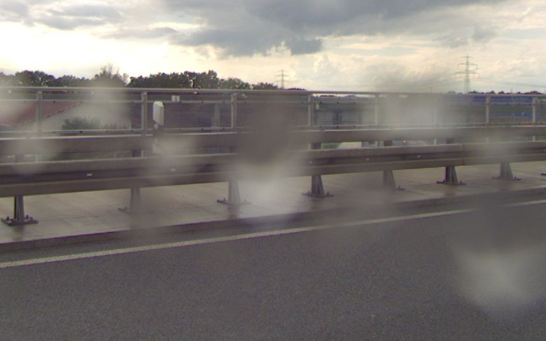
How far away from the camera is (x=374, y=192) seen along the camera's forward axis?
903cm

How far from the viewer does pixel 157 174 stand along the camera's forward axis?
7.25 meters

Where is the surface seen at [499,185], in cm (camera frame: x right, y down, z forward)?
(363, 19, 1186)

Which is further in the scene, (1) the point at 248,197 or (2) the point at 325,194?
(2) the point at 325,194

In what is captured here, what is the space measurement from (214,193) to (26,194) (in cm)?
224

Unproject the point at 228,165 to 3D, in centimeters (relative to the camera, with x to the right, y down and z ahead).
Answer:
(-54, -5, 790)

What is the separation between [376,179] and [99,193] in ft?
13.3

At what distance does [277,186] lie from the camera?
906 centimetres

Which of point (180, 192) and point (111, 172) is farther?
point (180, 192)

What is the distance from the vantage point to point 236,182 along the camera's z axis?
26.8 feet

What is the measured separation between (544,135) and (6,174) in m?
8.73

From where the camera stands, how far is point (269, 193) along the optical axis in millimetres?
8558

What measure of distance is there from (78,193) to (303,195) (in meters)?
2.81

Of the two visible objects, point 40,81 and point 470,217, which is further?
point 40,81

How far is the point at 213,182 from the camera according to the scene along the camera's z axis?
8.95 metres

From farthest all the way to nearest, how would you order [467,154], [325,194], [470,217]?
[467,154]
[325,194]
[470,217]

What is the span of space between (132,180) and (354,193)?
3.16 metres

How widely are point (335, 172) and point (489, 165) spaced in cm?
322

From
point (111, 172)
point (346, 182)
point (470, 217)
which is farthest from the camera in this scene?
point (346, 182)

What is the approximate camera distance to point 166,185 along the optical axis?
8966 mm

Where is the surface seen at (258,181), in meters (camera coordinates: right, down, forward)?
(-0.22, 0.14, 9.56)

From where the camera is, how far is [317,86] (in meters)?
13.3

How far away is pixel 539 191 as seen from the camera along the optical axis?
10.3 meters
